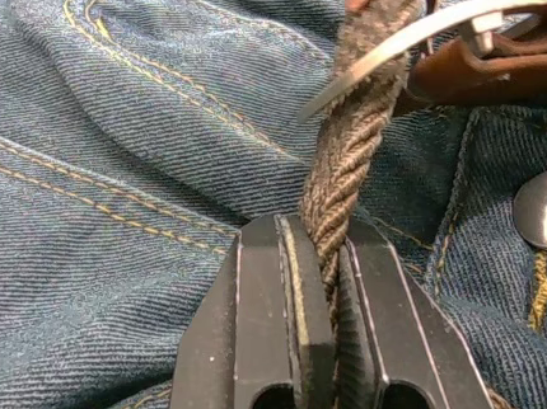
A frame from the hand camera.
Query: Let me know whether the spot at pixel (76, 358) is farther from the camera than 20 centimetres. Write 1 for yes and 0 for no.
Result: 0
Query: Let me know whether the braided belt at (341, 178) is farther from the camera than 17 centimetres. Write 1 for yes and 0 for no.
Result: 0
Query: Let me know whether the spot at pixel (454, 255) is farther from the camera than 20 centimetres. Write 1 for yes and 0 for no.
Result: 0
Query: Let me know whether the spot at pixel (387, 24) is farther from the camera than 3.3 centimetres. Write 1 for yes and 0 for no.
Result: 1
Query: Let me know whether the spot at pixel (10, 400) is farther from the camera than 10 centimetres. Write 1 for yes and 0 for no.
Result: 0
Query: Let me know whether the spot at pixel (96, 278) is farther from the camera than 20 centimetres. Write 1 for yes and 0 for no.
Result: 0
